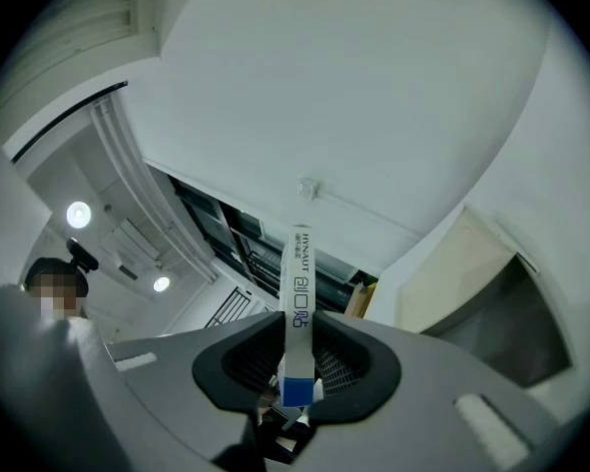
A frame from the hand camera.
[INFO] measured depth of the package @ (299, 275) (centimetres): 11.1
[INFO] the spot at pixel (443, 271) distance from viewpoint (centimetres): 17.5
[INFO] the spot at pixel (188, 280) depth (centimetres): 399.7
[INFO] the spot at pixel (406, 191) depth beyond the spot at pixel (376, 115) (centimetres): 9.5
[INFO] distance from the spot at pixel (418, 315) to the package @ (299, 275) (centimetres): 22.9
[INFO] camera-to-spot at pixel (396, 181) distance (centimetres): 44.0
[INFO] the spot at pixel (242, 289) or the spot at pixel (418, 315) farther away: spot at pixel (242, 289)
